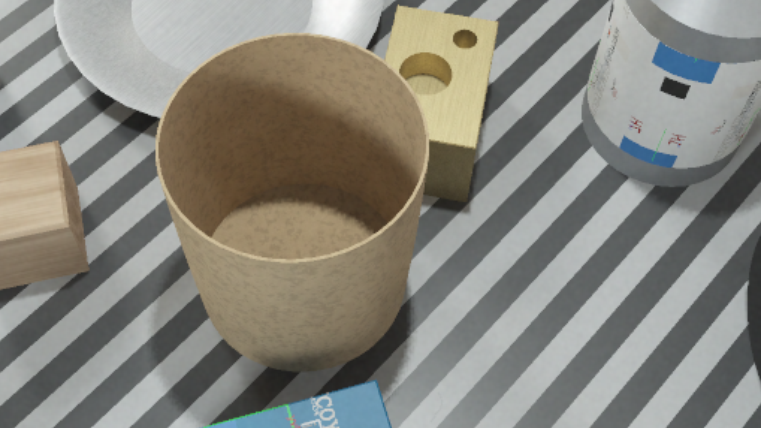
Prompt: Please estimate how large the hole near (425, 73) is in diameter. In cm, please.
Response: 2.2 cm

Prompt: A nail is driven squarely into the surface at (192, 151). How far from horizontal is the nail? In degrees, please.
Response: 2°

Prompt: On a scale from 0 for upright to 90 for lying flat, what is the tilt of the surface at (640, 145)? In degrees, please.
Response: 0°

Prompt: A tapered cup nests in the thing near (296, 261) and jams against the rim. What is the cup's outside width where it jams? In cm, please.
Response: 8.8 cm

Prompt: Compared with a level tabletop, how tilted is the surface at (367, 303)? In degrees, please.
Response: 88°

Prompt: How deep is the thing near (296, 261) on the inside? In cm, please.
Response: 9.5 cm

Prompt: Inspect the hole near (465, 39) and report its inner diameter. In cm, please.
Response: 1.0 cm

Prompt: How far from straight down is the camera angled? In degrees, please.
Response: 30°

